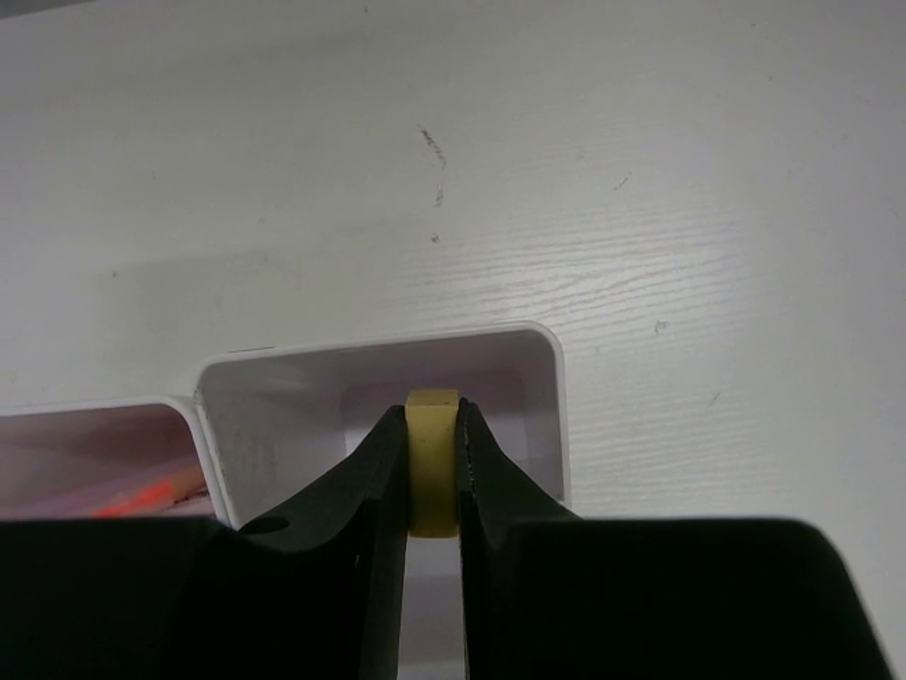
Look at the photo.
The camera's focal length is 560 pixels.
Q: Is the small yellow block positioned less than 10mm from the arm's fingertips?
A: Nope
